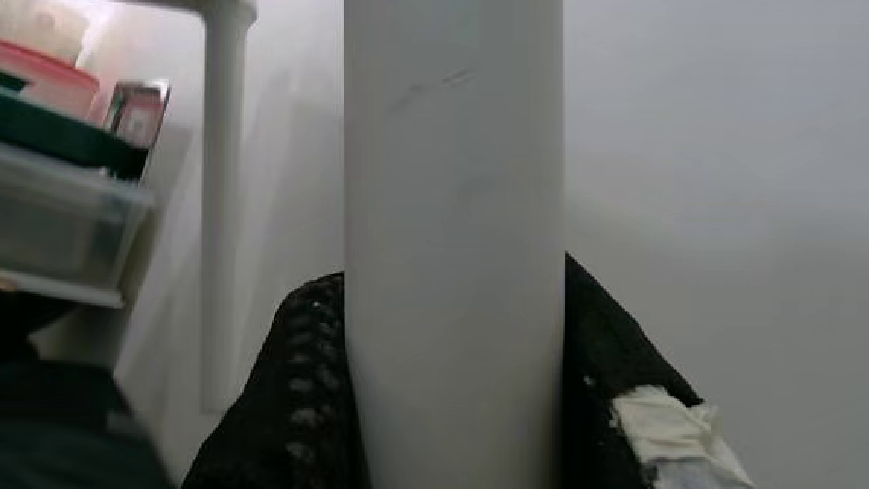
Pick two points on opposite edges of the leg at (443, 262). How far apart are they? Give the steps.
Physical span ≈ 2.5 cm
Edges: (346, 262), (563, 262)
Span in pixels = 563 - 346 = 217 px
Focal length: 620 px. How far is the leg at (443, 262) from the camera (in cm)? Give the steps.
Depth = focal length * physical span / span in pixels = 620 * 2.5 / 217 = 7.1 cm
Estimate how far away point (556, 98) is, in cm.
7.2
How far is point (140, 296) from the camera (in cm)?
79.9
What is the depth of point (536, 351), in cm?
7.0
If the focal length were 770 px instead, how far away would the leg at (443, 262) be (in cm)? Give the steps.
Depth = focal length * physical span / span in pixels = 770 * 2.5 / 217 = 8.9 cm
